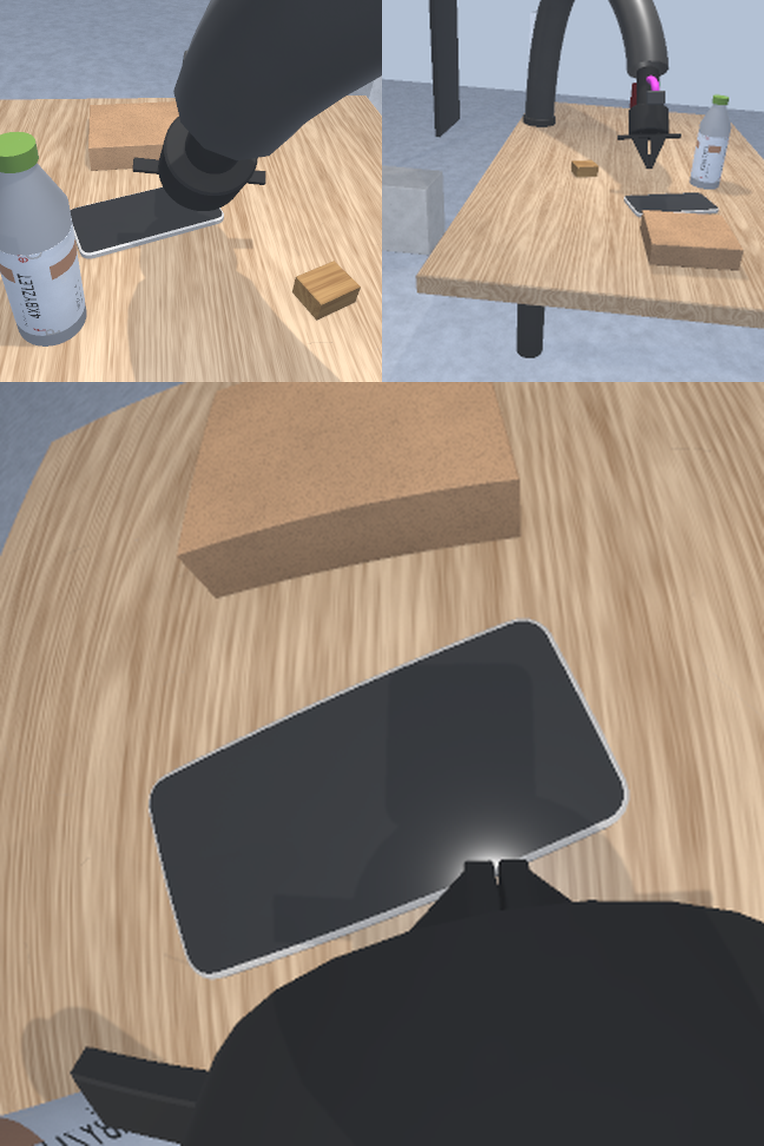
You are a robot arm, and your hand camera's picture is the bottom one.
1. The box near (344, 478) closer than 200 millimeters to the fingertips? (Y/N)
Y.
2. Right or left: which way to slide the gripper toward the phone?
left
3. Along the approach direction, how far must the gripper still advance to reach the phone? Answer in millimeters. Leave out the unit.
61
